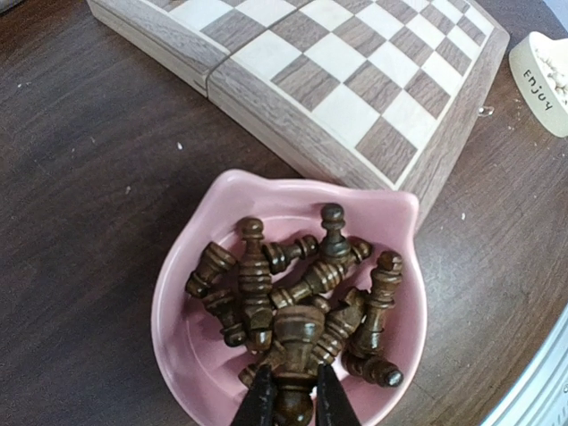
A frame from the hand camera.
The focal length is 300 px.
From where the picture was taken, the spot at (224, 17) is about 16.1 cm away.
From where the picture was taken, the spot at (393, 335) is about 13.8 cm away.
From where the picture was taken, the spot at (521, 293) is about 18.8 cm away.
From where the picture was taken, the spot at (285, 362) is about 8.8 cm away.
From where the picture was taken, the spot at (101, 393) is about 12.9 cm away.
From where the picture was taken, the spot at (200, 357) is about 13.5 cm away.
